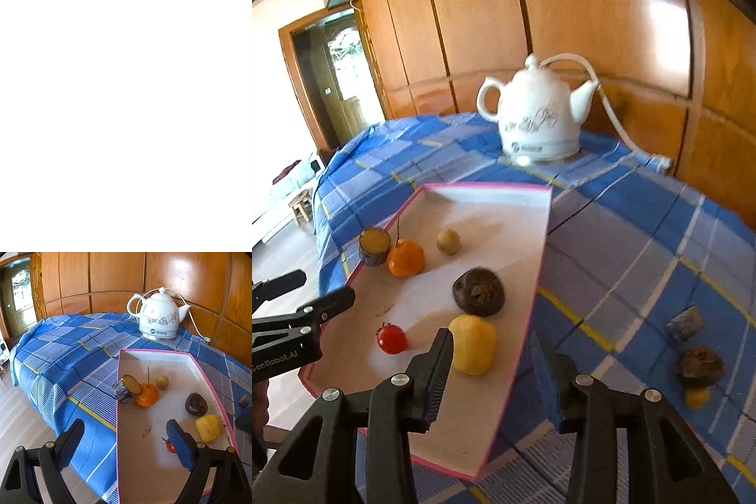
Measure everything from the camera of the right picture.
**Does the small tan fruit @ (448,241) fit in 6 centimetres of space side to side?
a: No
b: Yes**
b

**Can the hand, opened 3 centimetres, get around the dark round fruit @ (480,291)?
a: No
b: Yes**
a

**Pick the nearer of the small tan fruit @ (448,241) and the white kettle @ (538,110).
a: the small tan fruit
b: the white kettle**
a

**how far the white kettle @ (538,110) from the dark round fruit @ (480,291)
a: 50.2 centimetres
b: 30.0 centimetres**
b

